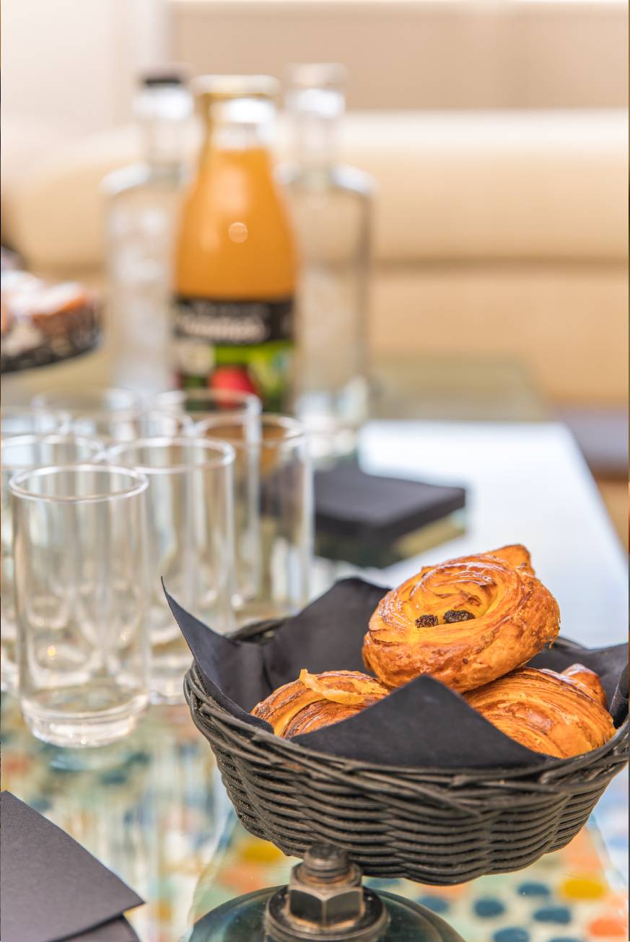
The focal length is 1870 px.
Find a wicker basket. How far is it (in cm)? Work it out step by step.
Pixel: (403, 802)
Edge pixels: (222, 775), (580, 824)
Size in the image = √((580 - 222)² + (824 - 775)²) = 361 px
True size ≈ 14.1 cm
Distance = focal length × true size / size in the image = 1870 × 14.1 / 361 = 73.0 cm
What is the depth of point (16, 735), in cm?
88.0
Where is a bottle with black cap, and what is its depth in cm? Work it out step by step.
Pixel: (148, 232)
Edge pixels: (131, 385), (162, 68)
Size in the image = √((162 - 131)² + (385 - 68)²) = 319 px
True size ≈ 26.4 cm
Distance = focal length × true size / size in the image = 1870 × 26.4 / 319 = 154.8 cm
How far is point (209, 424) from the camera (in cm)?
104.5
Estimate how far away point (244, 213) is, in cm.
135.0
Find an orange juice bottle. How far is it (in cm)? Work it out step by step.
Pixel: (234, 250)
Edge pixels: (234, 76), (240, 389)
Size in the image = √((240 - 234)² + (389 - 76)²) = 313 px
True size ≈ 22.2 cm
Distance = focal length × true size / size in the image = 1870 × 22.2 / 313 = 132.6 cm
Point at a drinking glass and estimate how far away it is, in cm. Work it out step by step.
Pixel: (80, 602)
Edge pixels: (78, 465), (84, 745)
Size in the image = √((84 - 78)² + (745 - 465)²) = 280 px
True size ≈ 13.1 cm
Distance = focal length × true size / size in the image = 1870 × 13.1 / 280 = 87.5 cm
